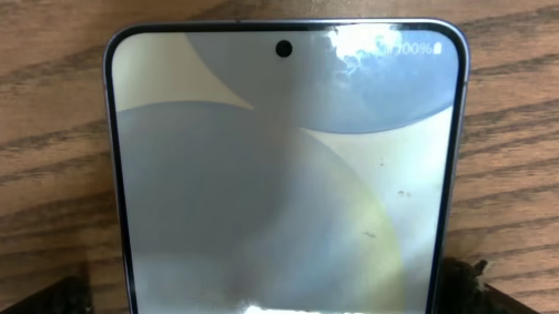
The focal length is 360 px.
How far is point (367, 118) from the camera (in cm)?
7.6
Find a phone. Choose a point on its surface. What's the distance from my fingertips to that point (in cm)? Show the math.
Where the fingertips would meet: pixel (251, 295), depth ≈ 9.5 cm
Phone: pixel (284, 121), depth ≈ 7.6 cm
Ahead = object depth - fingertip depth = 7.6 - 9.5 = -1.9 cm
Right of the fingertips ≈ 0.7 cm
Down from the fingertips ≈ -4.4 cm
Total distance = √(ahead² + right² + down²) = √((-1.9)² + 0.7² + (-4.4)²) = 4.8 cm
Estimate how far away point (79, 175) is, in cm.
8.9
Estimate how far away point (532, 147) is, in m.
0.09
